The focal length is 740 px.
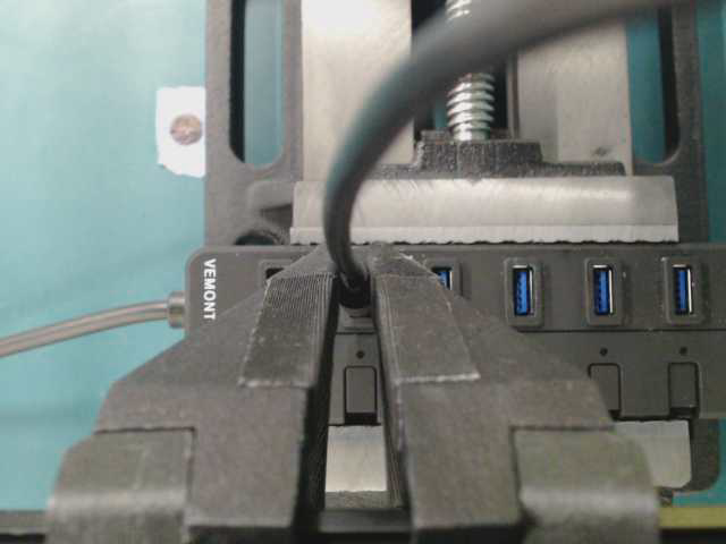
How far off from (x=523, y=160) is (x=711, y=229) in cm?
9.2

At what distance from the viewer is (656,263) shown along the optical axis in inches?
7.50

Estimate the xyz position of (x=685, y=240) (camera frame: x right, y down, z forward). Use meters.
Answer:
(0.105, -0.013, 0.236)

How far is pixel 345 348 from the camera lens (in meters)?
0.186

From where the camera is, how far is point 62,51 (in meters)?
0.248

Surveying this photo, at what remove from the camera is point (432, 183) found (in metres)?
0.191

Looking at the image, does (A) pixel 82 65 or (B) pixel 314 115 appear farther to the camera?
(A) pixel 82 65

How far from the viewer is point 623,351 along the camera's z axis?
18.8 cm

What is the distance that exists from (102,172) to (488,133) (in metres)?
0.128

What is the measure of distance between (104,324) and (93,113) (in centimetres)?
8.7

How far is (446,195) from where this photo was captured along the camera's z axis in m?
0.191

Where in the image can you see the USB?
[355,297]

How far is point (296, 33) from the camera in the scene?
0.230 meters

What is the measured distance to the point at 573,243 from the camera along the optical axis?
193 millimetres

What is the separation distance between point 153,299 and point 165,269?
0.011 meters

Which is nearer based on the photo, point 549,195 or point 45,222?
point 549,195

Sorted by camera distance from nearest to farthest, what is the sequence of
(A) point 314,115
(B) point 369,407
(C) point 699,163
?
(B) point 369,407 → (A) point 314,115 → (C) point 699,163

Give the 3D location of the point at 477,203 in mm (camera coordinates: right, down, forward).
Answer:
(31, -20, 191)
